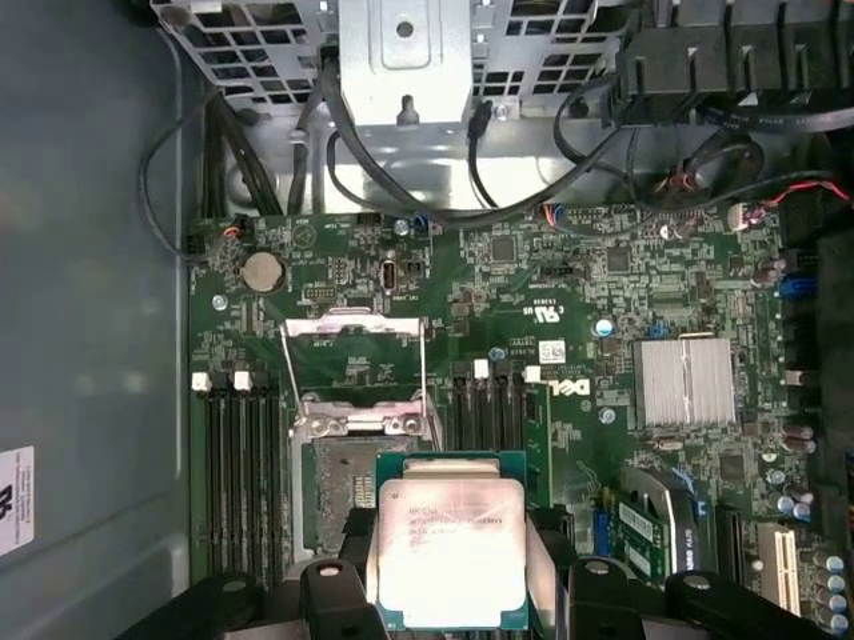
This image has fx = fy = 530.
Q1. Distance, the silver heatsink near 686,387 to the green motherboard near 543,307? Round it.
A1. about 8 cm

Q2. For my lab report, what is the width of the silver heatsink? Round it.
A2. about 4 cm

